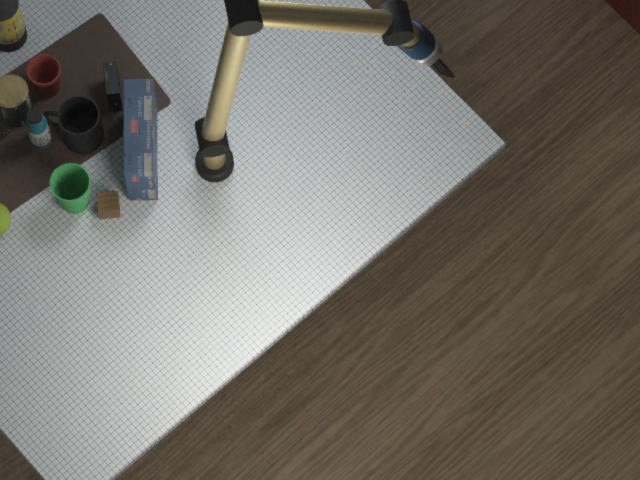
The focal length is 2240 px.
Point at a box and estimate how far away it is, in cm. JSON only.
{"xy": [112, 86], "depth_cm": 456.1}
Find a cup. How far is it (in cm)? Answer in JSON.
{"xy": [44, 74], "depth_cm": 465.1}
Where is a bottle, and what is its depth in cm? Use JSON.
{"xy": [38, 129], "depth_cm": 452.2}
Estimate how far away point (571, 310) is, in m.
5.386
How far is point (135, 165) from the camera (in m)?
4.431
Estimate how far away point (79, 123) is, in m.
4.628
